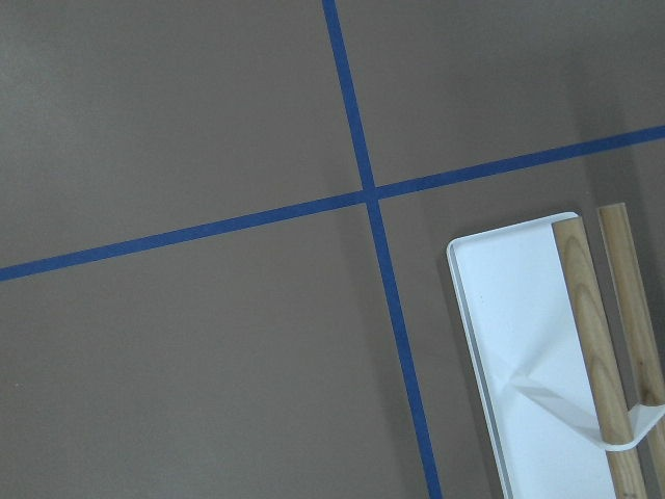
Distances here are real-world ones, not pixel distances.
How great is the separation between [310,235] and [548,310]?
19.4cm

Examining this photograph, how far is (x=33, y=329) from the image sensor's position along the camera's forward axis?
1.248ft

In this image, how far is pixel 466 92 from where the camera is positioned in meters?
0.379

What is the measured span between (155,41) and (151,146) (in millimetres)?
83

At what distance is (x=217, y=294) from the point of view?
0.380 meters

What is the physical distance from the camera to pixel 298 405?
0.379m

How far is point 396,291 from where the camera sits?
379 millimetres

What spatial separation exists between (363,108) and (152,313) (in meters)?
0.231

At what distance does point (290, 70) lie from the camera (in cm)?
38.0

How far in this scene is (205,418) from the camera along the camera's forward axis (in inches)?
14.93

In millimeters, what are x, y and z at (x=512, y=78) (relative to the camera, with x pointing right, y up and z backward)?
(141, 137, -379)

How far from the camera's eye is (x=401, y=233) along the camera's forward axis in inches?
14.93

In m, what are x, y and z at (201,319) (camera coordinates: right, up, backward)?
(-0.104, -0.053, -0.380)

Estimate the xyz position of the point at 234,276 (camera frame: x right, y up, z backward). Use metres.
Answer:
(-0.078, -0.019, -0.380)

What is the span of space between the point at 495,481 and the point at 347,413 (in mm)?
127

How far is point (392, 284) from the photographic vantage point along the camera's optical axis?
0.379 meters

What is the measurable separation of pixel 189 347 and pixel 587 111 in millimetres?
363
